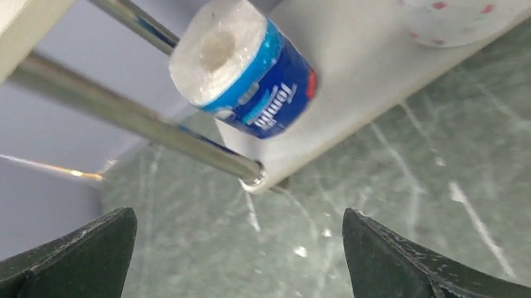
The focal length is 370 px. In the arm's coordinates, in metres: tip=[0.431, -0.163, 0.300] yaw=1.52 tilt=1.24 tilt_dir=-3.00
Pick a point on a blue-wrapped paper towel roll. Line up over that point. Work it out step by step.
Blue-wrapped paper towel roll: at (235, 69)
Going straight down, the gripper lands at: (393, 267)
Error right in the picture: about -0.081 m
Error up in the picture: about 0.159 m
Picture right, in the arm's axes = (cos(yaw), sin(yaw)) = (cos(1.52), sin(1.52)) = (0.051, 0.999)
Picture up, in the arm's axes = (-sin(yaw), cos(yaw)) = (-0.999, 0.051)
Move = error right * picture right + error up * picture up = -0.081 * (0.051, 0.999) + 0.159 * (-0.999, 0.051) = (-0.163, -0.073) m
New position = tip + move = (0.431, -0.163) + (-0.163, -0.073) = (0.268, -0.236) m
Length of the move = sqrt((-0.163)^2 + (-0.073)^2) = 0.179 m
Already lined up (within 0.02 m)? 0.179 >= 0.02, so no
